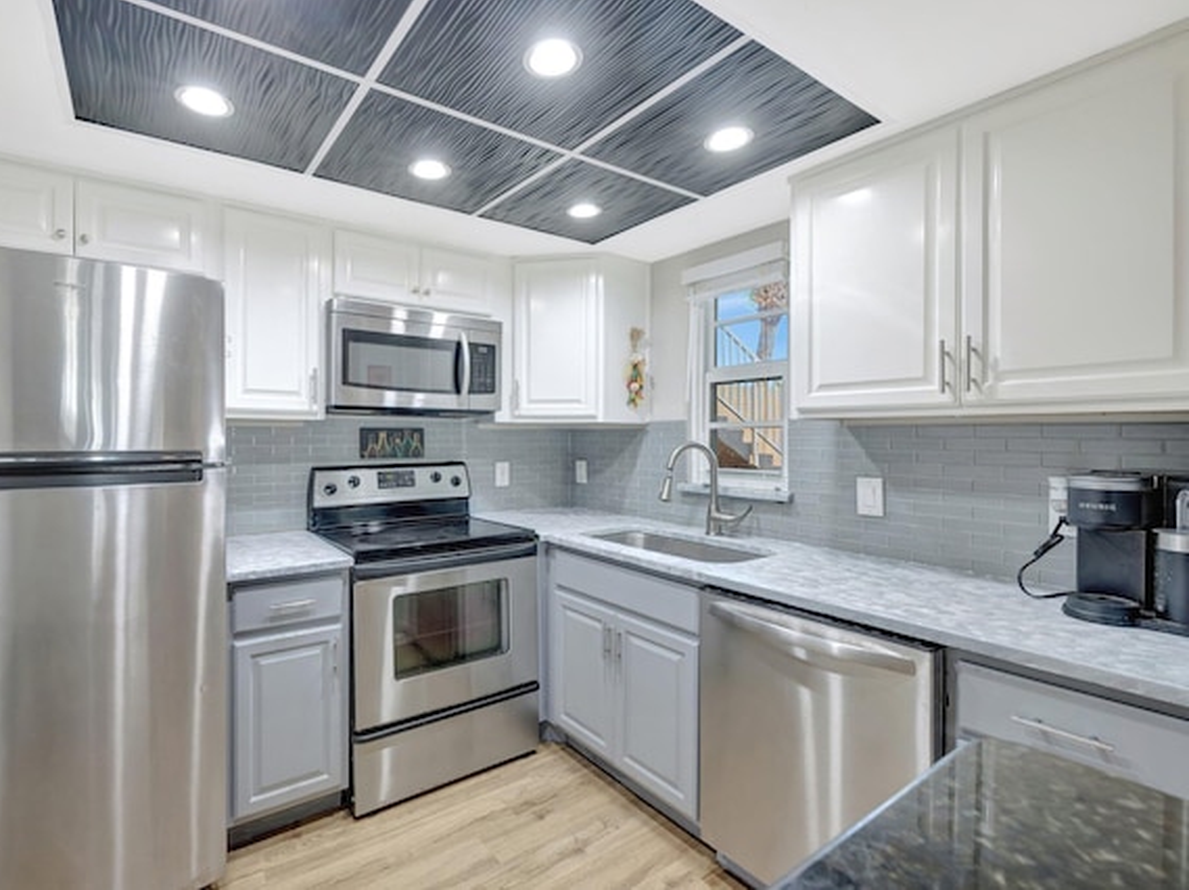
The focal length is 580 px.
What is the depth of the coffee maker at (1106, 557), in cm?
135.5
